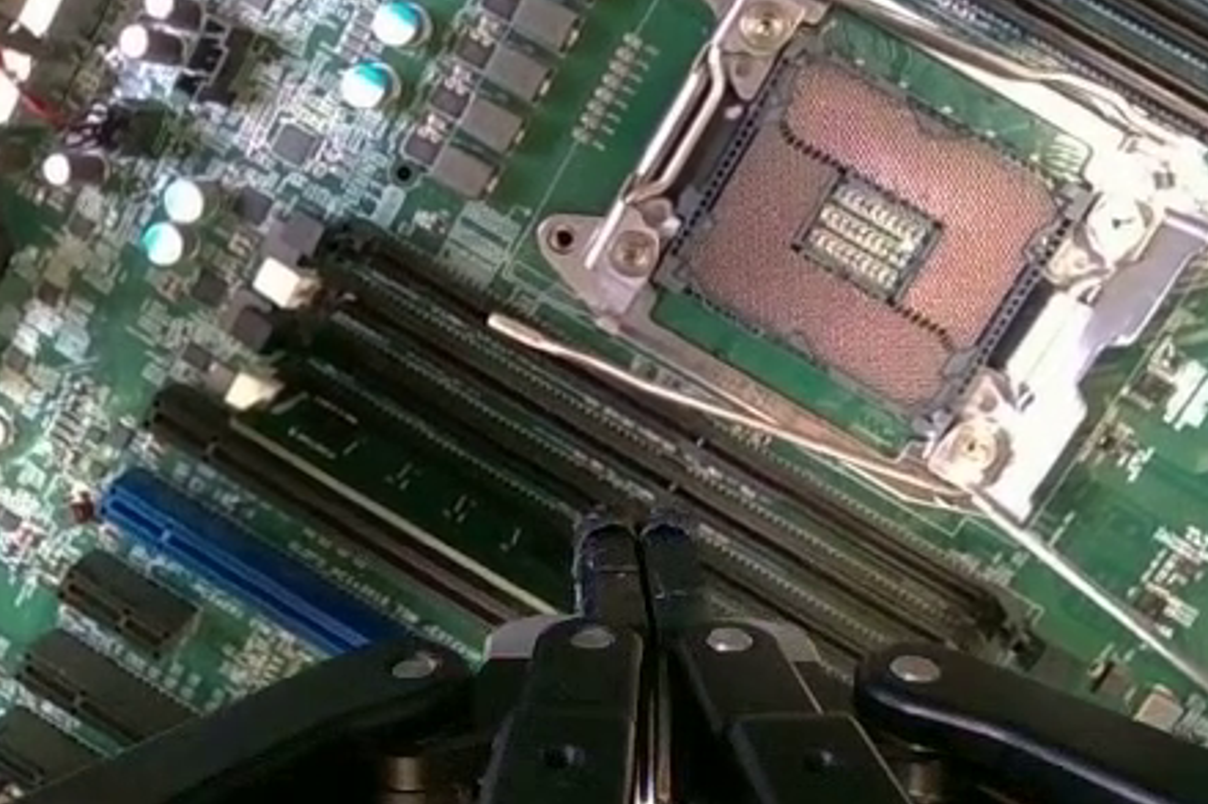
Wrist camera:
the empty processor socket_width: 5.8 centimeters
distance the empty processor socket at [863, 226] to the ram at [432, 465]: 9.0 centimeters
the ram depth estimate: 20.1 centimeters
